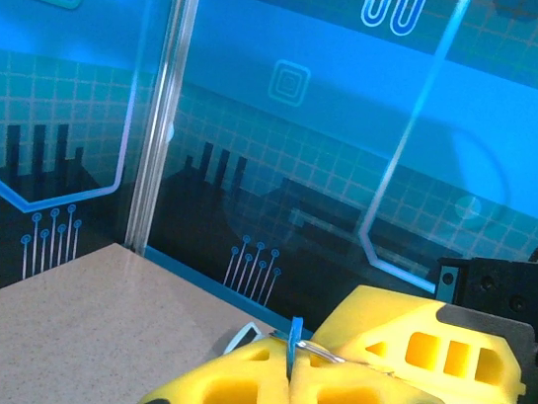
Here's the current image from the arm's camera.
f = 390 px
Operator: I need to point straight at the key seen at (295,337). How much left/right, how much up/down?
Robot: right by 0.1 centimeters / up by 0.9 centimeters
